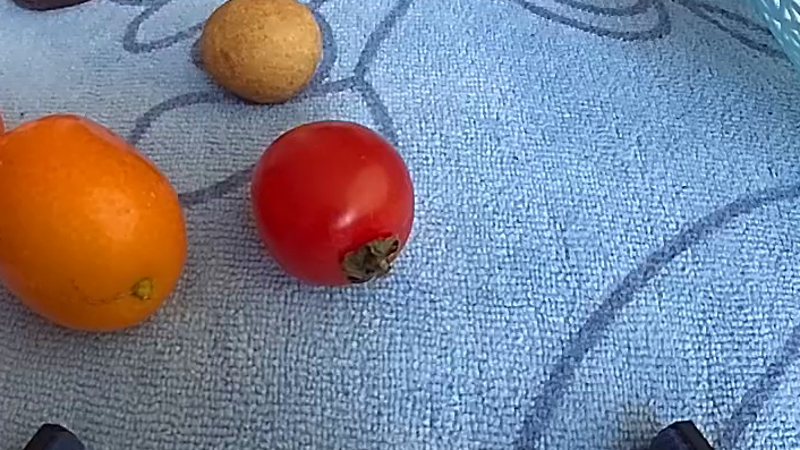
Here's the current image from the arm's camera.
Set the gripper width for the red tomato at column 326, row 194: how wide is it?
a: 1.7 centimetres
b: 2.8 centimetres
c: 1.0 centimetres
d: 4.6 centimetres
b
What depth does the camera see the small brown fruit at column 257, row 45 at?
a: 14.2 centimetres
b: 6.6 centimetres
a
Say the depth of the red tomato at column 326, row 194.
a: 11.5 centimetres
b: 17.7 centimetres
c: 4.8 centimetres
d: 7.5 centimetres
a
